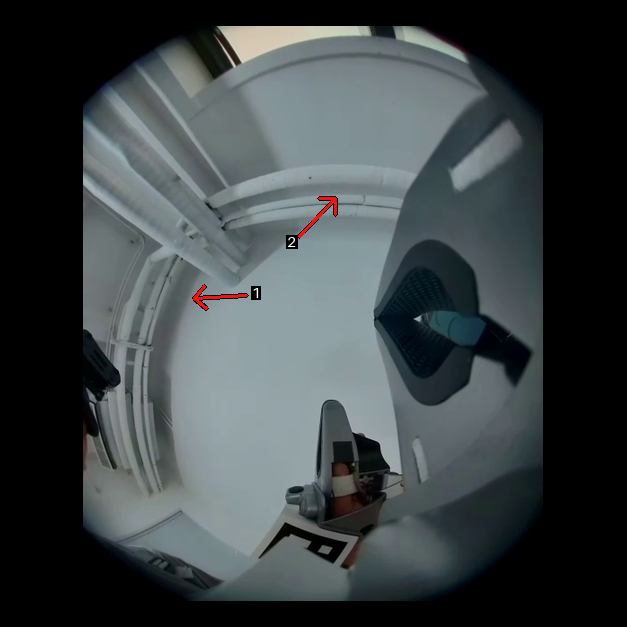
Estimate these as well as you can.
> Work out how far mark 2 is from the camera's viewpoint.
About 0.50 m.
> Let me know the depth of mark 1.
Estimated at 1.03 m.
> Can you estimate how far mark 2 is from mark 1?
It's about 1.35 m.
